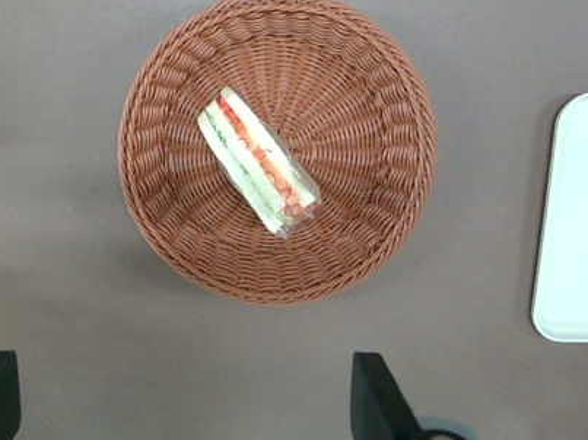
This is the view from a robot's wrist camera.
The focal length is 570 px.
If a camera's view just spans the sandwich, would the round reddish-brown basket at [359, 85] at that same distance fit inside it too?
no
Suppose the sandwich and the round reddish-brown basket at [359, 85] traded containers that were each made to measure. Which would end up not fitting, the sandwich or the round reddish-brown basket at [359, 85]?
the round reddish-brown basket
